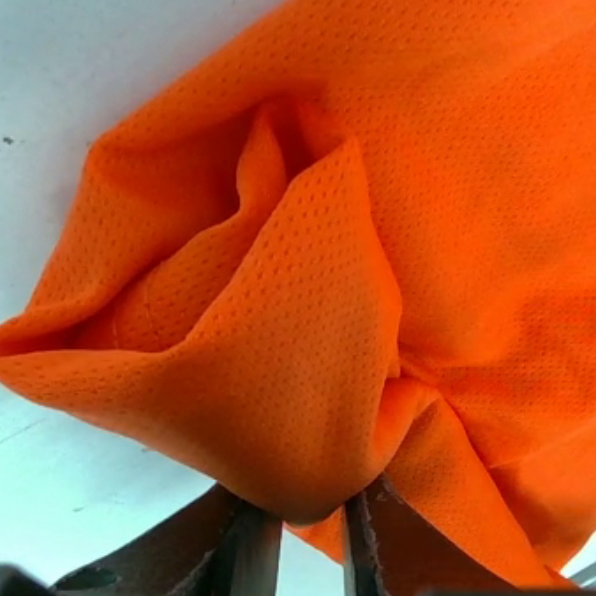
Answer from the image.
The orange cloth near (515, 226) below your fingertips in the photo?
No.
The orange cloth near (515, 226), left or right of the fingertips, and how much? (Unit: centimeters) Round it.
Right 4 centimeters.
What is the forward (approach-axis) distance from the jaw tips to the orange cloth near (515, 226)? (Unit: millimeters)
20 millimeters.
